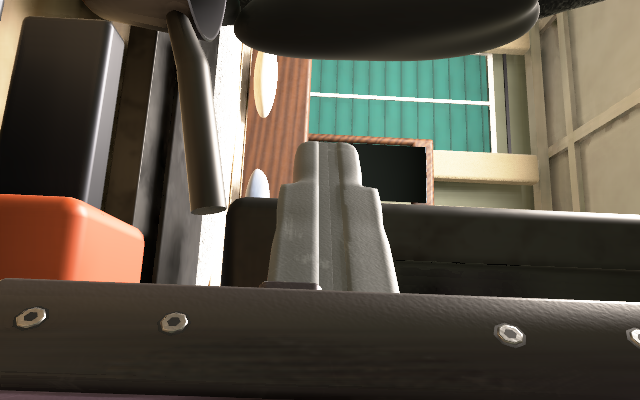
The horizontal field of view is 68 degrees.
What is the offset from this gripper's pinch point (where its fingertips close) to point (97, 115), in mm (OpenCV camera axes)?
(-103, -27, 53)

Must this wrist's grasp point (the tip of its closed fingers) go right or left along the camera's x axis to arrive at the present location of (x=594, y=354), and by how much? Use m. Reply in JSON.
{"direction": "right", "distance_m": 0.038}

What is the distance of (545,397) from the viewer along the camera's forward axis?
0.207 feet

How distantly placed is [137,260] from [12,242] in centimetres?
5.2

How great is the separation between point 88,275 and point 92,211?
0.060ft

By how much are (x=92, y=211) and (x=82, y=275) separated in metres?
0.018

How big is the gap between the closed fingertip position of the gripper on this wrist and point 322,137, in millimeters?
3159

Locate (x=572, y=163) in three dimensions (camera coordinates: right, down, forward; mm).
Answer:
(1954, -282, 3675)

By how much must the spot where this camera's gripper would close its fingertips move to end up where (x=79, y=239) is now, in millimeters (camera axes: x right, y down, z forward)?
(-67, 22, -35)

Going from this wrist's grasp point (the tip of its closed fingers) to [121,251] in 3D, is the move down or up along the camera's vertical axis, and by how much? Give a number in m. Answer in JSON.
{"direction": "down", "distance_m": 0.028}

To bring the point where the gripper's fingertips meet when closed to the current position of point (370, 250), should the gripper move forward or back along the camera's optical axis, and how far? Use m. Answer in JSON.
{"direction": "back", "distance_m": 0.055}

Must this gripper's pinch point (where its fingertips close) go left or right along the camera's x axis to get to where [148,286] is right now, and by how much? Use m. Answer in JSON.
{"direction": "left", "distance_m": 0.030}

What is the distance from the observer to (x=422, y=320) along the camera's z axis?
7.4 cm

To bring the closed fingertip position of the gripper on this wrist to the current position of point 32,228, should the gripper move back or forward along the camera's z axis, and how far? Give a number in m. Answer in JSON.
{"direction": "back", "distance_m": 0.038}

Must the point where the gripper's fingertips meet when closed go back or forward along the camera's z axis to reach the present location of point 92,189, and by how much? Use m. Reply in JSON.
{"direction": "forward", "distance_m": 0.049}

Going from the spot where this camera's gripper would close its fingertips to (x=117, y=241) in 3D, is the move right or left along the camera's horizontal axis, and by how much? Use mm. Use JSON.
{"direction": "left", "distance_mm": 67}

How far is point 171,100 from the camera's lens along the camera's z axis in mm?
465

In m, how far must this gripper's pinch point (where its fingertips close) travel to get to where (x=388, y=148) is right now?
3.168

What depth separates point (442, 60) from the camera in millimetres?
4160

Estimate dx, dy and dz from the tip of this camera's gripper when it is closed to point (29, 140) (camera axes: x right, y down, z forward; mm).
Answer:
(-131, -15, 47)
